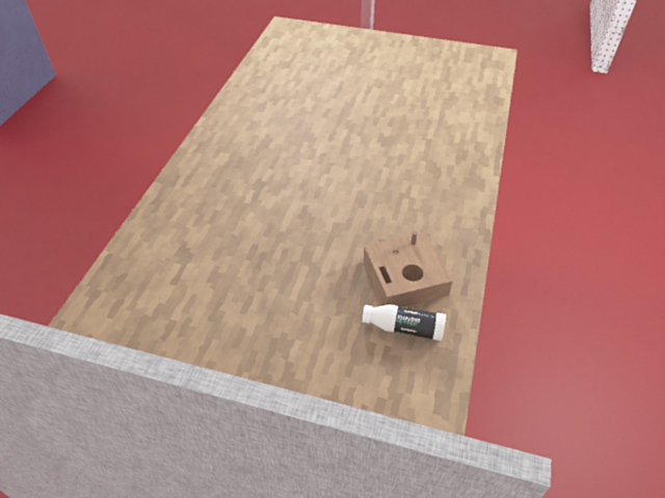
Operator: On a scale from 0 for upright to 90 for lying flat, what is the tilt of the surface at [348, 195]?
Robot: 90 deg.
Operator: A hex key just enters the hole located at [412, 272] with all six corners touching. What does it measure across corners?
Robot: 41 millimeters.
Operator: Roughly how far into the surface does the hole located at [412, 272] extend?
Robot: 31 millimeters.
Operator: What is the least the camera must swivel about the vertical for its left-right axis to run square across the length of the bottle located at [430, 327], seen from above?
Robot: 78 deg.
